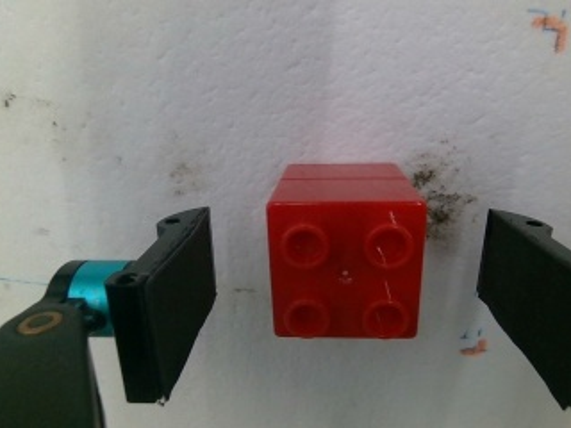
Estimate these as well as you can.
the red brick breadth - 30 mm.
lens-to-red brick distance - 76 mm.
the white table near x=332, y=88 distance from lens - 104 mm.
